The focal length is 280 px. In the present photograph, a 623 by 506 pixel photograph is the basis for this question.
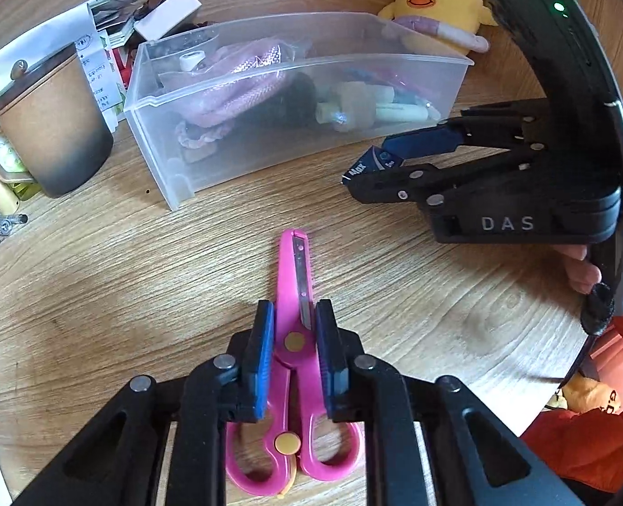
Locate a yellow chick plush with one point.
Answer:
(436, 6)

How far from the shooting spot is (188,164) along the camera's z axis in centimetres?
14.3

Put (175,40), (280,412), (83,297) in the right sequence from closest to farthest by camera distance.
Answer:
(280,412)
(83,297)
(175,40)

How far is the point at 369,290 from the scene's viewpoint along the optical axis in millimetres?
139

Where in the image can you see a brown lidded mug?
(50, 124)

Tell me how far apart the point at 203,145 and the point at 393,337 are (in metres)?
0.143

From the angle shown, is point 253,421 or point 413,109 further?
point 413,109

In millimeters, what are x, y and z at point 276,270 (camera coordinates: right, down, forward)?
(-18, 9, 143)

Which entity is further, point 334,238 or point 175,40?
point 175,40

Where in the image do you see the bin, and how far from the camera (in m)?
(251, 146), 0.158 m

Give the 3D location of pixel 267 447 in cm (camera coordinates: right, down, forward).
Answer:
(-1.7, 8.2, 9.4)

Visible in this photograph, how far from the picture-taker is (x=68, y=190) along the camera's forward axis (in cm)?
16.3

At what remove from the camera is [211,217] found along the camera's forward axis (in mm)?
159

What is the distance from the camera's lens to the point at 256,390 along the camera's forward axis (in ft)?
0.241

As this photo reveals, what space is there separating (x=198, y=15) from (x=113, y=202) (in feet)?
0.931

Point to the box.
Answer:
[369, 164]

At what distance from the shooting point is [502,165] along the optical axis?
92 millimetres

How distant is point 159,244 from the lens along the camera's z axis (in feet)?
0.485

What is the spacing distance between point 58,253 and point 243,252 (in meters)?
0.147

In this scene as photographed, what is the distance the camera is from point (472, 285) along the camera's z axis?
14.1cm

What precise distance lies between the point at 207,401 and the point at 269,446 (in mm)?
55
